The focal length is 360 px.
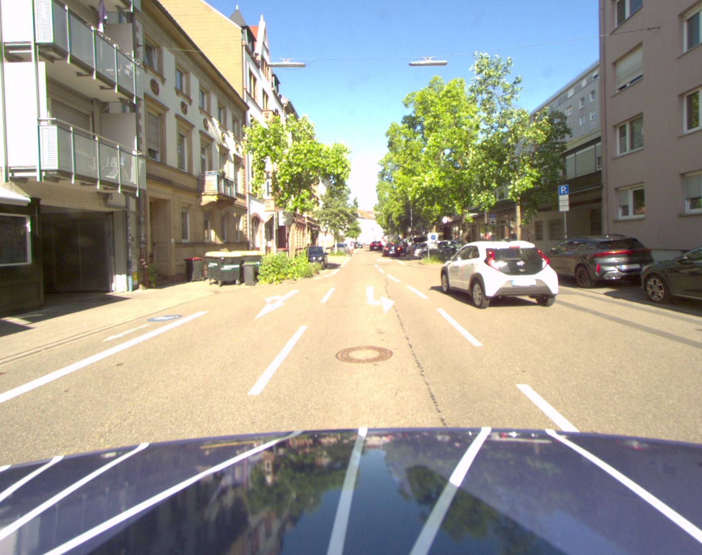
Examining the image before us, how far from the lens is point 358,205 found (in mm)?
40904

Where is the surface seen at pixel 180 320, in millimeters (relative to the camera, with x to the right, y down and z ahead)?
(-4094, 1007, 9092)

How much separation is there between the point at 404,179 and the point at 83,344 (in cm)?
3204

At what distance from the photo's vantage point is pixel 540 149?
17825mm

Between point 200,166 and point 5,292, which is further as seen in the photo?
point 200,166

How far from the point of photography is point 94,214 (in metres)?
12.3

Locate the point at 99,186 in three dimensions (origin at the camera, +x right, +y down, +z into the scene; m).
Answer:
(-6.64, -2.42, 9.72)

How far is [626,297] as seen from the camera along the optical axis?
31.9ft

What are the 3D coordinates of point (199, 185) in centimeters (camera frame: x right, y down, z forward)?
(-733, -450, 1763)

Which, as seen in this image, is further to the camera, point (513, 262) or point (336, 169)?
point (336, 169)

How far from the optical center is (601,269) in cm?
1013

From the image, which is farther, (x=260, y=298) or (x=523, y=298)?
(x=260, y=298)

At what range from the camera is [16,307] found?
29.4 feet

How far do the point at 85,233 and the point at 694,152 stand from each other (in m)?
20.5

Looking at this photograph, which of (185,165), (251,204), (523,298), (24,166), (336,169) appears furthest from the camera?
(251,204)

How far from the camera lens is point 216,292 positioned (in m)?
14.0

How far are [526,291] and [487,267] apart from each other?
44.1 inches

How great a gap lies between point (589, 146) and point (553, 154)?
16.9ft

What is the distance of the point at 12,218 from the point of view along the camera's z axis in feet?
28.6

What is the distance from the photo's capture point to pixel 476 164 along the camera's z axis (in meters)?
18.1

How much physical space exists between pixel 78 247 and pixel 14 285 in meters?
4.08

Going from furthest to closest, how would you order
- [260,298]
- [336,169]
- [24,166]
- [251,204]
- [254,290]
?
1. [251,204]
2. [336,169]
3. [254,290]
4. [260,298]
5. [24,166]

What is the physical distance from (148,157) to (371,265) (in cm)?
1437
